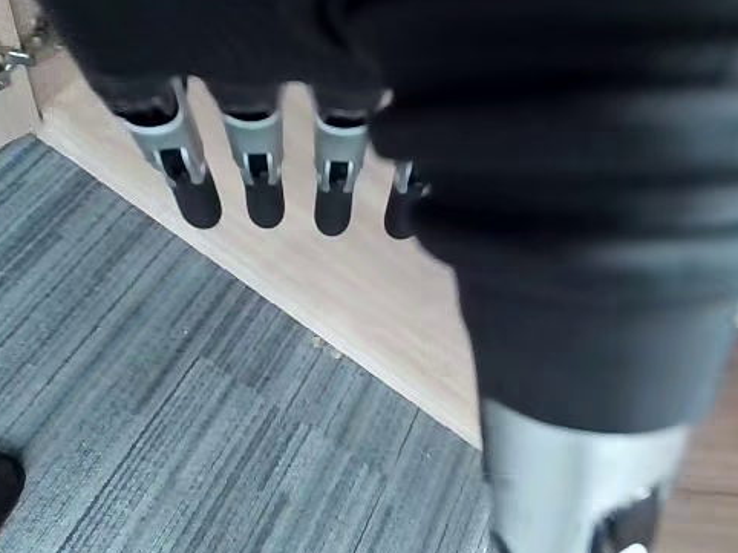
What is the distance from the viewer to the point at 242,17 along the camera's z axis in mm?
63

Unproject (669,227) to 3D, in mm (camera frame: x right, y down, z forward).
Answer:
(27, -4, 45)

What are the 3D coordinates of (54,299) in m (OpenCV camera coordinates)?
(-0.361, 0.026, 0.505)

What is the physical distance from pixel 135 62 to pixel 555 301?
7.1cm

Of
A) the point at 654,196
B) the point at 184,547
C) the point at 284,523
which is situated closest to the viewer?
the point at 654,196

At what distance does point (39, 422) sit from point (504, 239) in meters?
0.576

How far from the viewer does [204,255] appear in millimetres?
606

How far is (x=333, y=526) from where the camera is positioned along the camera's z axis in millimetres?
581

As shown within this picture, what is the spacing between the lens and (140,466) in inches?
19.54

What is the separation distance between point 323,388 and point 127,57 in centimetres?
59.0

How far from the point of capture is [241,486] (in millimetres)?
542

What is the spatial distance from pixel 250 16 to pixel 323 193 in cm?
10.0

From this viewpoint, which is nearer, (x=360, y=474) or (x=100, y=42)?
(x=100, y=42)

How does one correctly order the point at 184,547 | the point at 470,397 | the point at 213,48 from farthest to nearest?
1. the point at 470,397
2. the point at 184,547
3. the point at 213,48

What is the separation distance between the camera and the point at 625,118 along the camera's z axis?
0.043m

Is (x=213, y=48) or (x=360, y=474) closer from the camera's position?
(x=213, y=48)

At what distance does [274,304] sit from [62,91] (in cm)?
34.1

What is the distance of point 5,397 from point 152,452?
0.533 feet

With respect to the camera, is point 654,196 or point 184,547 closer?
point 654,196

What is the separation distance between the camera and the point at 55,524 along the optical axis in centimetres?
44.4

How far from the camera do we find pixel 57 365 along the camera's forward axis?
1.600 ft

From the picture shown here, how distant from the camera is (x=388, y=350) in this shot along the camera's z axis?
63.3 centimetres

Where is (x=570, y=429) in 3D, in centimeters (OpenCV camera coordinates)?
(2.2, 1.7, 5.2)
